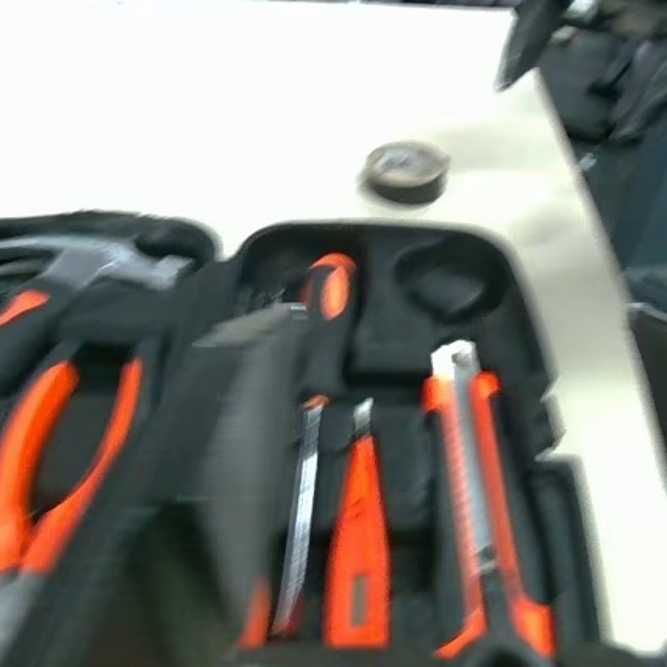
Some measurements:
Operator: From this photo, how wide is the tape roll (centimeters)? Format: JSON
Robot: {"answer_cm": 5.2}
